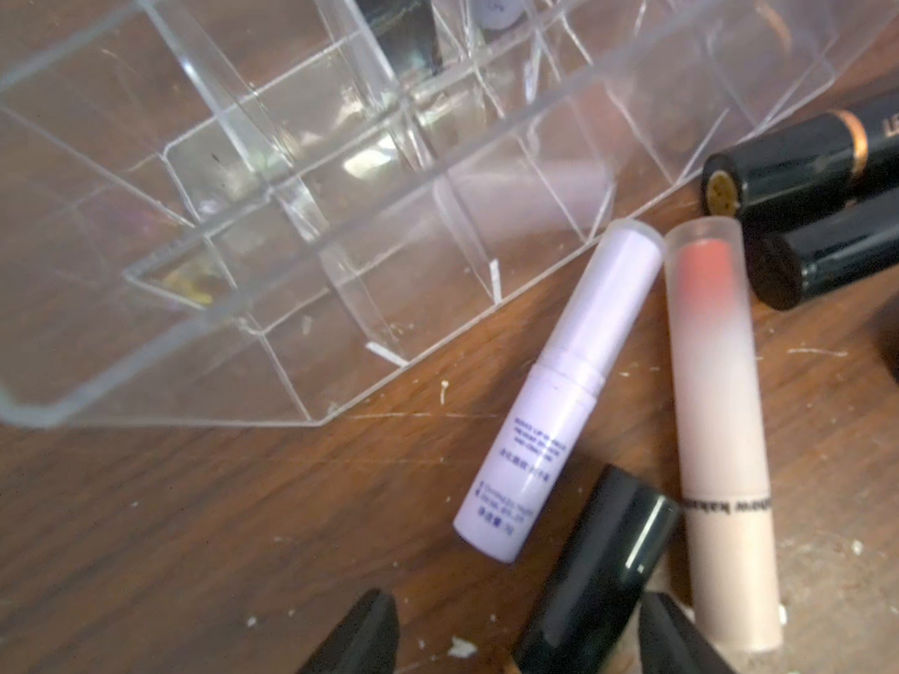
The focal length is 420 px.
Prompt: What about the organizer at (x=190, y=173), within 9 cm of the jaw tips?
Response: no

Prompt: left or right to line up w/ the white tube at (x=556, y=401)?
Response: right

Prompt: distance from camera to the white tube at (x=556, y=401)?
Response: 10.0 cm

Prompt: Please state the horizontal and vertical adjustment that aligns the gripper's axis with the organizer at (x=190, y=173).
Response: 9.5 cm left, then 7.7 cm up

